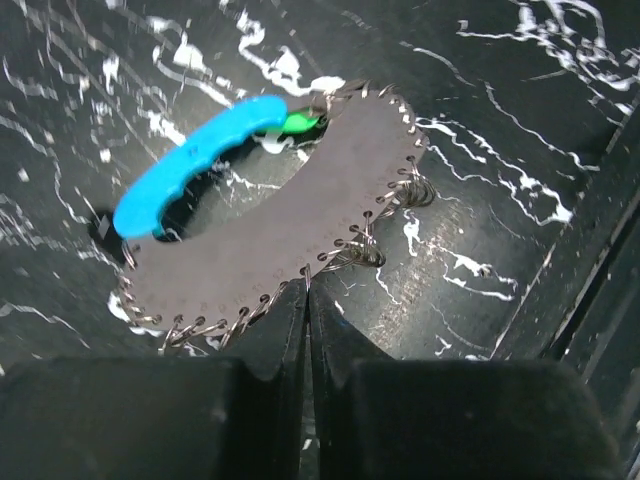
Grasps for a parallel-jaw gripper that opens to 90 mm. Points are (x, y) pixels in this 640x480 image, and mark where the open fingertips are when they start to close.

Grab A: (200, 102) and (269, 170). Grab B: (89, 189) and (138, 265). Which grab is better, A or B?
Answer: A

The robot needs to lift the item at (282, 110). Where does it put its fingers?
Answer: [[196, 119], [243, 175]]

